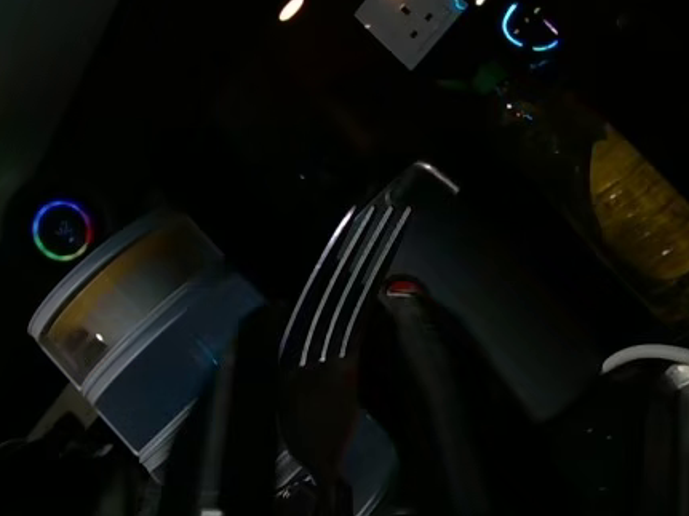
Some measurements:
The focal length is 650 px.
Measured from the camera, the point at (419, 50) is 23.6 inches away.
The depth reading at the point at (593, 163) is 20.4 inches.
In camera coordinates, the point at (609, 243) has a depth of 21.4 inches.
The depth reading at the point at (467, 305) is 21.3 inches.
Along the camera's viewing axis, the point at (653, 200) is 20.0 inches out.
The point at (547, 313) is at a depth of 21.5 inches.
